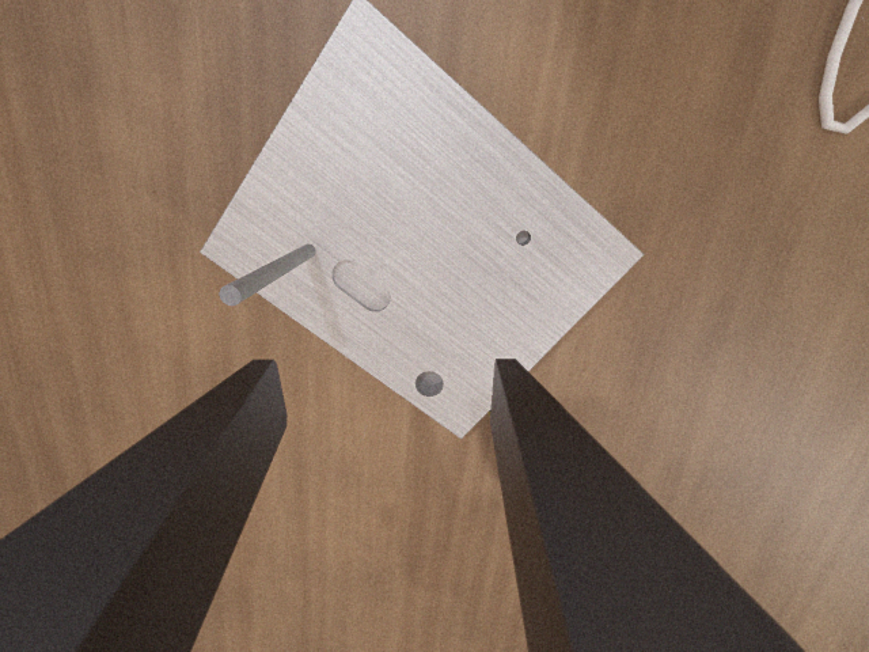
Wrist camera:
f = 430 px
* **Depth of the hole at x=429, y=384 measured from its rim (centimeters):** 1.1
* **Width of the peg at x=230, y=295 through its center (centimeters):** 0.6
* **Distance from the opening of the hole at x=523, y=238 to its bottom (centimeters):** 0.7
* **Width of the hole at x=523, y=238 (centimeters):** 0.6
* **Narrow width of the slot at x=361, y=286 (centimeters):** 1.4
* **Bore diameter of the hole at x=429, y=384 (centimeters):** 1.3
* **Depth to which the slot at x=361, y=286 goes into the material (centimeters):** 0.3
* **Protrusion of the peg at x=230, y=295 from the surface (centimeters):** 6.8
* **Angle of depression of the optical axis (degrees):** 70
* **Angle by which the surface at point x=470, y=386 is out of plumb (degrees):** 90
